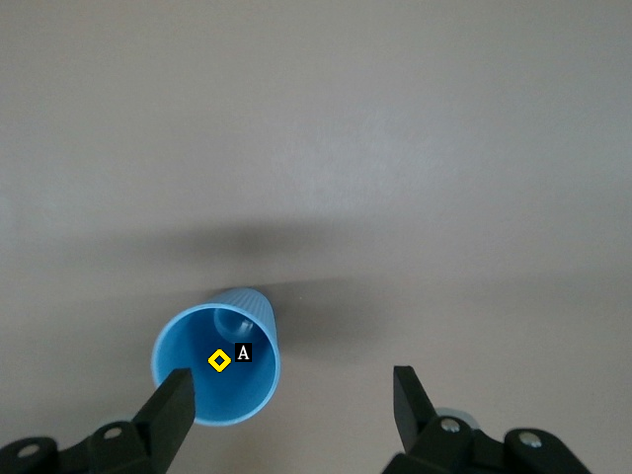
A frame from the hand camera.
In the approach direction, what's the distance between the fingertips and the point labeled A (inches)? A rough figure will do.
6
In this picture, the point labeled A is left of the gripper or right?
left
